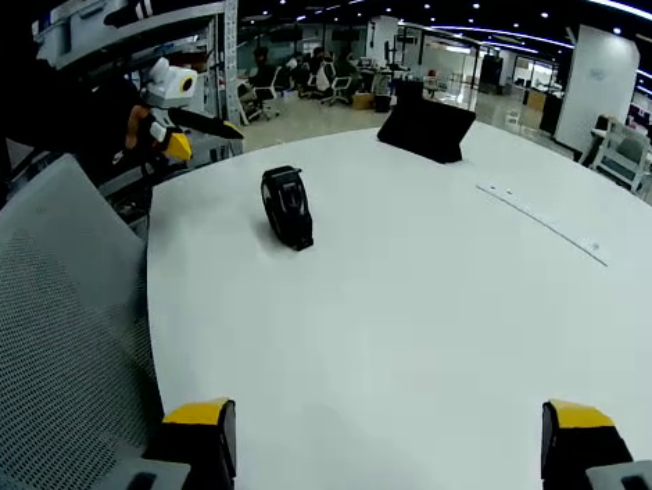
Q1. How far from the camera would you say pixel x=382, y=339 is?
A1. About 25.5 cm

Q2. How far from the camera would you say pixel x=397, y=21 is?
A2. About 490.1 cm

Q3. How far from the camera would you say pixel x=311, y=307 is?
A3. About 29.3 cm

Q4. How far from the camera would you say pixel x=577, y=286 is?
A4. About 27.6 cm

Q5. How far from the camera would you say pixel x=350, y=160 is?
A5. About 62.0 cm

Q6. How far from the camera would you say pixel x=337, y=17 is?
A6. About 497.6 cm

